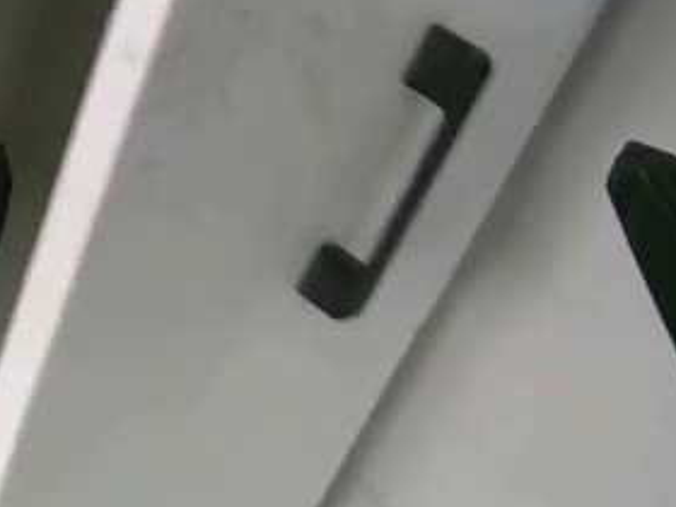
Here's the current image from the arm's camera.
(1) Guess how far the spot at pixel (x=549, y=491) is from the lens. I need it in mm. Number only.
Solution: 694
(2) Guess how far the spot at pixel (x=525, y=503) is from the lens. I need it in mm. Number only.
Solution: 710
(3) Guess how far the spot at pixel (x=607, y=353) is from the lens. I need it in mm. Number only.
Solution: 651
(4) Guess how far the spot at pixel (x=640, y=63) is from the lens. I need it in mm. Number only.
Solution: 621
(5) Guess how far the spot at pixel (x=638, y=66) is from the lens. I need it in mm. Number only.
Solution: 622
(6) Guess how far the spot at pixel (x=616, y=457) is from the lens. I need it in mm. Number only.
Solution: 655
